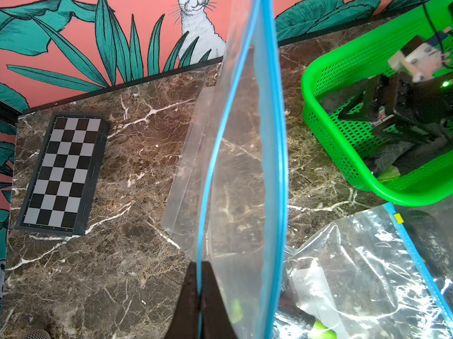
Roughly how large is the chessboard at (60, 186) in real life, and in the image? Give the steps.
Physical span: about 24.4 cm
Edges: (50, 232), (77, 113)
Span in the image = sqrt((77 - 50)^2 + (232 - 113)^2) = 122 px
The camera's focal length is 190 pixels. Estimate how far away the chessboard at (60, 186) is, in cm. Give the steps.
Depth = focal length * physical span / span in the image = 190 * 24.4 / 122 = 38.0 cm
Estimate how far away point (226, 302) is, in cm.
32.3
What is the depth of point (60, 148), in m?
0.42
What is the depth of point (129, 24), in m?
0.40
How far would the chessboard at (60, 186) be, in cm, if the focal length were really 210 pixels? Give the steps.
Depth = focal length * physical span / span in the image = 210 * 24.4 / 122 = 42.0 cm
